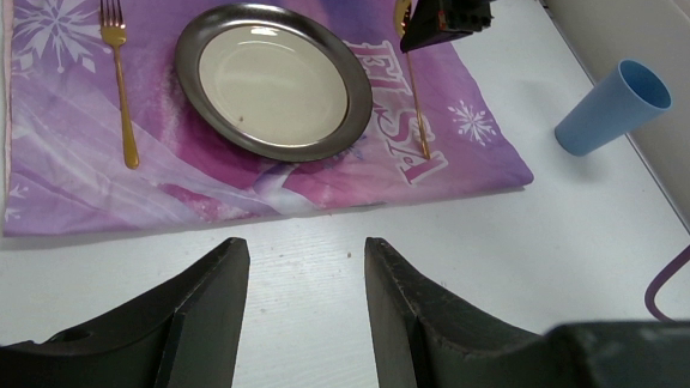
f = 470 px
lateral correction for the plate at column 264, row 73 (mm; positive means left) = 59
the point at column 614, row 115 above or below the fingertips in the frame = above
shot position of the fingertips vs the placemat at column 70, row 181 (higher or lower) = lower
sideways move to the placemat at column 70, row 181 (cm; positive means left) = 20.9
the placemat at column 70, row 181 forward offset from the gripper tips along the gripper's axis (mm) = 179
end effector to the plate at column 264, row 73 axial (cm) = 36.1
